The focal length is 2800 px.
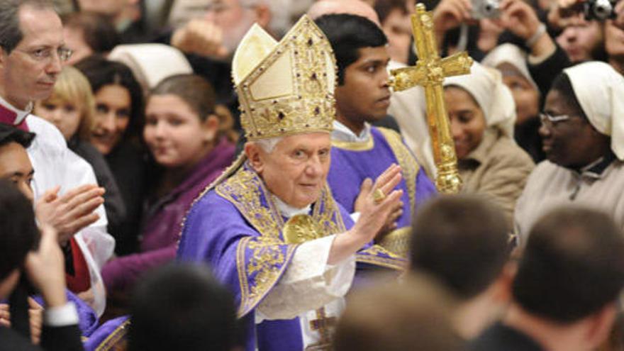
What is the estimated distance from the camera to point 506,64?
53.5 ft

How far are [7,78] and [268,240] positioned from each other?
1.87m

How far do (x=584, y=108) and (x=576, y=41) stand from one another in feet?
8.31

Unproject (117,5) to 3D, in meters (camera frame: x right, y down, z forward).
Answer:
(-1.34, -1.17, 19.28)

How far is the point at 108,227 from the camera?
14492mm

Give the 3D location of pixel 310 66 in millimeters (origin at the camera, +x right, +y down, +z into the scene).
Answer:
(-7, -430, 11023)

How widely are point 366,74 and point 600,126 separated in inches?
52.0

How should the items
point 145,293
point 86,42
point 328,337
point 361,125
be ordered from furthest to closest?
point 86,42 → point 361,125 → point 328,337 → point 145,293

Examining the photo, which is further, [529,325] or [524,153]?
[524,153]

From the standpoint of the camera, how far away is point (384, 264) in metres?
11.0

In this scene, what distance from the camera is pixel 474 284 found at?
23.9 feet

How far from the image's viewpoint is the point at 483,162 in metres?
14.8

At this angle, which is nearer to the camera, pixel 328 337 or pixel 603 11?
pixel 328 337

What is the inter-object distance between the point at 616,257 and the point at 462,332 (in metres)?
0.47

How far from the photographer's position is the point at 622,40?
592 inches

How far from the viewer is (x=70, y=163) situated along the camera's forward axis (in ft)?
42.6

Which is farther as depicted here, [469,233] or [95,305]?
[95,305]

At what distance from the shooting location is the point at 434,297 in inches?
248

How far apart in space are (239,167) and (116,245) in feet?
12.9

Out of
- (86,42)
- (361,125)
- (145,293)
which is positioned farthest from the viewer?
(86,42)

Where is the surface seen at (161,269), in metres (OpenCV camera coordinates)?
(-0.37, 0.23, 6.89)

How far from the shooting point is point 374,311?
6.07 metres

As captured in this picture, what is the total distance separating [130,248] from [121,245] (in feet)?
0.37
